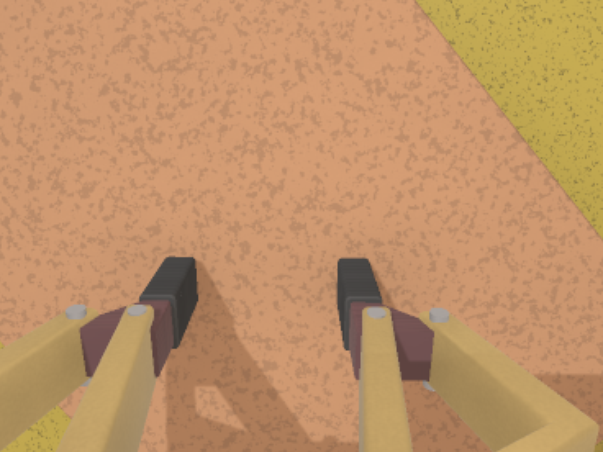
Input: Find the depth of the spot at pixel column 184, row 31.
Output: About 13.8 cm
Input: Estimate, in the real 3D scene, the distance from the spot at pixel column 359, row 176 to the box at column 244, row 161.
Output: About 3.7 cm
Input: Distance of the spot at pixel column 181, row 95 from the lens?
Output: About 14.1 cm
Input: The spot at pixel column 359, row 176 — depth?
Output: About 14.6 cm
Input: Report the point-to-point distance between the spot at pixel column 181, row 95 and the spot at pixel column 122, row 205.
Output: About 4.0 cm
